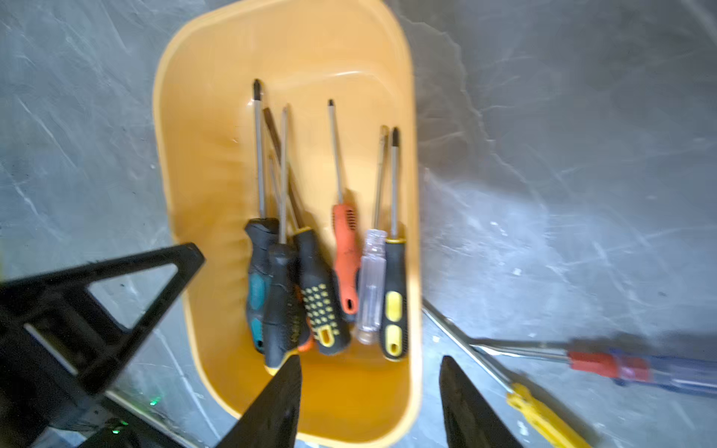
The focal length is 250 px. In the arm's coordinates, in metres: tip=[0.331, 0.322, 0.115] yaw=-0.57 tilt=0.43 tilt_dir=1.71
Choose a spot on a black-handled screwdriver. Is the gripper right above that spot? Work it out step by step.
Black-handled screwdriver: at (394, 316)
Where the gripper would land: (395, 287)
Error right in the image: about 0.000 m
Error up in the image: about -0.018 m
Image right, in the arm's axes = (cos(yaw), sin(yaw)) = (cos(-0.57), sin(-0.57)) = (0.842, -0.540)
Image up, in the arm's axes = (-sin(yaw), cos(yaw)) = (0.540, 0.842)
Move = error right * image right + error up * image up = 0.000 * (0.842, -0.540) + (-0.018) * (0.540, 0.842) = (-0.010, -0.015) m
Goal = tip + move = (0.331, 0.322) + (-0.010, -0.015) = (0.321, 0.307) m
Distance to move = sqrt((-0.010)^2 + (-0.015)^2) = 0.018 m
Lined up (within 0.02 m)? 0.018 < 0.02, so yes
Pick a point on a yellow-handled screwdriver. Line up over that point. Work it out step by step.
Yellow-handled screwdriver: at (541, 417)
Where the gripper would land: (395, 287)
Error right in the image: about 0.101 m
Error up in the image: about -0.086 m
Image right, in the arm's axes = (cos(yaw), sin(yaw)) = (cos(-0.57), sin(-0.57)) = (0.842, -0.540)
Image up, in the arm's axes = (-sin(yaw), cos(yaw)) = (0.540, 0.842)
Move = error right * image right + error up * image up = 0.101 * (0.842, -0.540) + (-0.086) * (0.540, 0.842) = (0.039, -0.127) m
Goal = tip + move = (0.331, 0.322) + (0.039, -0.127) = (0.370, 0.195) m
Distance to move = sqrt(0.039^2 + (-0.127)^2) = 0.133 m
Lined up before the move (within 0.02 m)? 0.133 >= 0.02, so no
